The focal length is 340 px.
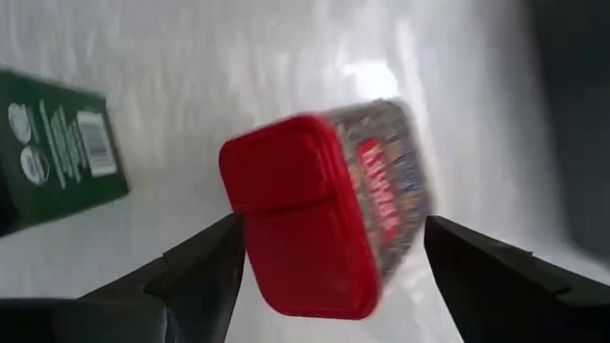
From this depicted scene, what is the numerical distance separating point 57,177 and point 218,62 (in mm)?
92

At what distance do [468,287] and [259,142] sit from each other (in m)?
0.07

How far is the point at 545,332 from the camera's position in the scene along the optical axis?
0.06 meters

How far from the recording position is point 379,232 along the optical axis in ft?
0.32

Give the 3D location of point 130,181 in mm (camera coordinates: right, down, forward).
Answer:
(-95, 5, 183)

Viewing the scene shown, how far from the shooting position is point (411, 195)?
0.424ft

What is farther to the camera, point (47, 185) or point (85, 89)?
point (85, 89)

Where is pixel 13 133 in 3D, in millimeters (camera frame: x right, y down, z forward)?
(-100, -13, 113)

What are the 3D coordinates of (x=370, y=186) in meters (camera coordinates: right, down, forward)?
(0.019, 0.004, 0.100)

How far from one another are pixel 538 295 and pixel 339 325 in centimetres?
14.8

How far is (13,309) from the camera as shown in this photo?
3.4cm

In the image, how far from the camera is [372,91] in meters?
0.18

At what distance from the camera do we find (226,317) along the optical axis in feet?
0.29

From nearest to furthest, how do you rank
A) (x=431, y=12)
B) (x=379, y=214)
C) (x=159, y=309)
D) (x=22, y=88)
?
(x=159, y=309) → (x=379, y=214) → (x=22, y=88) → (x=431, y=12)

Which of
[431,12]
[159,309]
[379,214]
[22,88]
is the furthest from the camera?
[431,12]

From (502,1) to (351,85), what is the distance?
9.1cm

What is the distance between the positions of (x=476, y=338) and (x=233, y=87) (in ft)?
0.50

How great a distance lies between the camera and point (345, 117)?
100mm

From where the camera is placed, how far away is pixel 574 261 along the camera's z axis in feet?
0.63

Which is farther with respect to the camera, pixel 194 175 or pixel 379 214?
pixel 194 175

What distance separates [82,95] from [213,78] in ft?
0.20

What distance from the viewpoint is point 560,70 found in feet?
0.56
